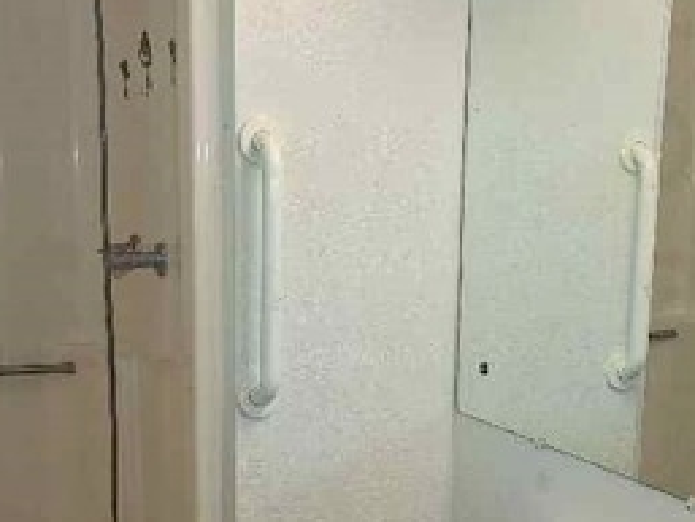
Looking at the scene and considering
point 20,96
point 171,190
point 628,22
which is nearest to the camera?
point 628,22

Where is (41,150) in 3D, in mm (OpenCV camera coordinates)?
(-685, -243, 2647)

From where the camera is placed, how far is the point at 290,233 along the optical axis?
1.90m

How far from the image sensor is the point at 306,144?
1.90 metres

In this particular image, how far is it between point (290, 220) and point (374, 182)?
168mm

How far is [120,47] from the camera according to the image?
2.51 metres

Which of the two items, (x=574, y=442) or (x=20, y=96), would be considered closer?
(x=574, y=442)

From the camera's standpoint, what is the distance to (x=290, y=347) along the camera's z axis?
1.91 meters

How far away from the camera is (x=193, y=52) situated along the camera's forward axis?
1.89 meters

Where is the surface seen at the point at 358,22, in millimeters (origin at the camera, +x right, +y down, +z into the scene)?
(19, -384, 1933)

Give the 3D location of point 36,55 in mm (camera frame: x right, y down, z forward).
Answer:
(-688, -448, 2640)

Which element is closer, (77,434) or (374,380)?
(374,380)

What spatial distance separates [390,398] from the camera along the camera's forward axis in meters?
2.01

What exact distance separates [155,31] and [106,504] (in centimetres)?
106

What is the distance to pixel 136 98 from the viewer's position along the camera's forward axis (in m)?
2.42

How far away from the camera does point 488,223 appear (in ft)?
6.50

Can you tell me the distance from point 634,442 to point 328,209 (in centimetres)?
64

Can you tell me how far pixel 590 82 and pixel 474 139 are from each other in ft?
0.84

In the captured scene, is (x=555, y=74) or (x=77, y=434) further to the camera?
(x=77, y=434)

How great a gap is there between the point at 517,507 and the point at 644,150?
621 mm

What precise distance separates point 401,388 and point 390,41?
0.59 metres

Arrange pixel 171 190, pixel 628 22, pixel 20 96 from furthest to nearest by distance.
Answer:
1. pixel 20 96
2. pixel 171 190
3. pixel 628 22

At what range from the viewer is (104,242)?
257 centimetres
